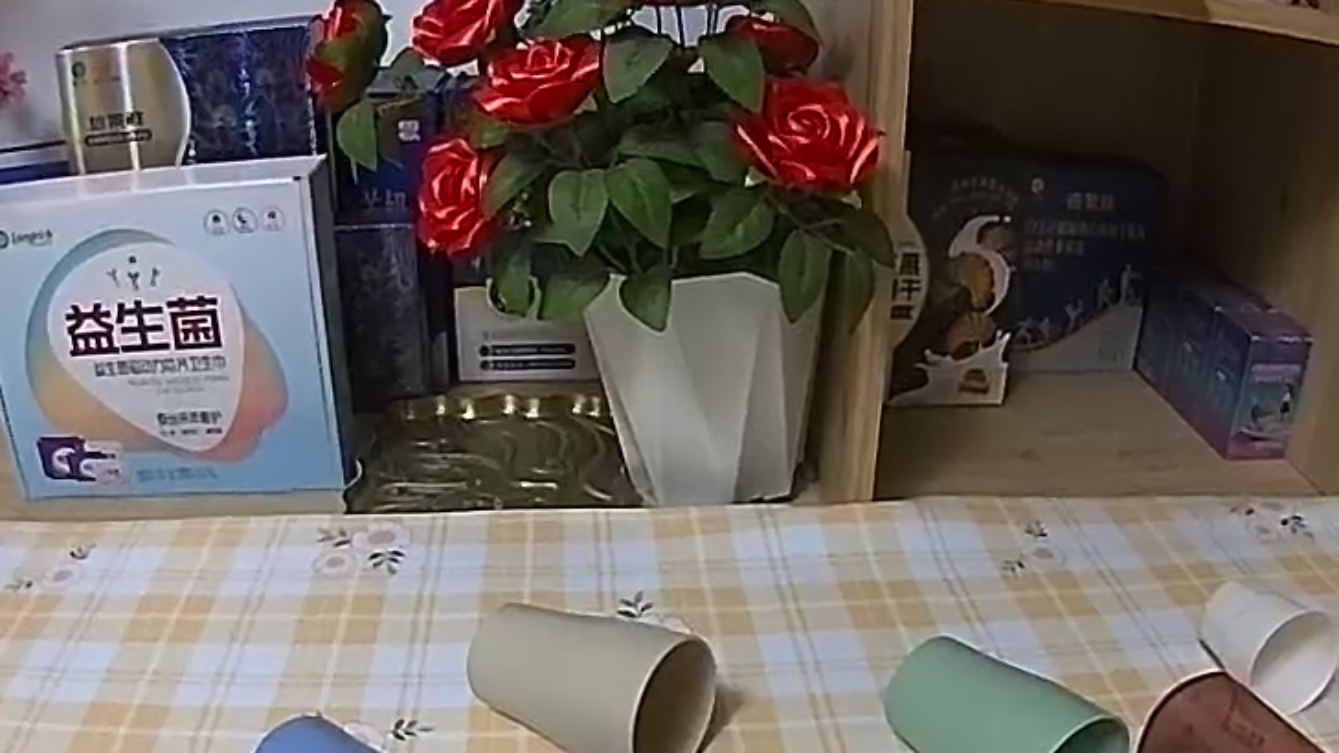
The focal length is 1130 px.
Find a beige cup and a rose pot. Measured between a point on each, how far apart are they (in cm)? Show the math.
Beige cup: at (618, 693), depth ≈ 47.9 cm
Rose pot: at (709, 395), depth ≈ 71.6 cm
Difference in the image plane ≈ 14.7 cm
Depth difference = 71.6 - 47.9 = 23.7 cm
Total distance = √(difference in the image plane² + depth difference²) = √(14.7² + 23.7²) = 27.9 cm
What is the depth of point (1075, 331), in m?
0.999
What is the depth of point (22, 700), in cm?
53.5
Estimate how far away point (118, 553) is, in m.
0.675
